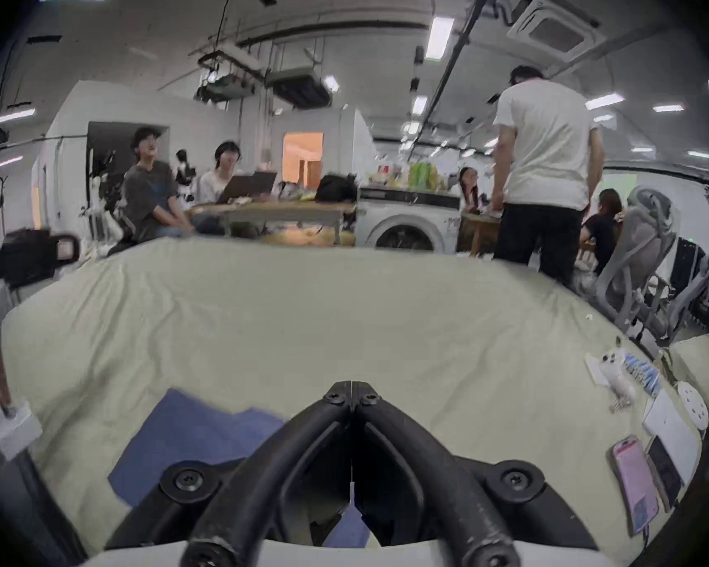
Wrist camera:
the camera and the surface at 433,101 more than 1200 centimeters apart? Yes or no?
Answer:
no
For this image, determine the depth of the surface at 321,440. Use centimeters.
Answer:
6.4 centimeters or so.
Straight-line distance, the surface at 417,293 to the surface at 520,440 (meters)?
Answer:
Somewhere around 0.414 meters.
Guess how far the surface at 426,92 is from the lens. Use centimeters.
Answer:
Estimated at 574.0 centimeters.
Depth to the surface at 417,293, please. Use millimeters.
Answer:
It's about 571 millimeters away.
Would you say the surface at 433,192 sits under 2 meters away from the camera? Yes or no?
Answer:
yes
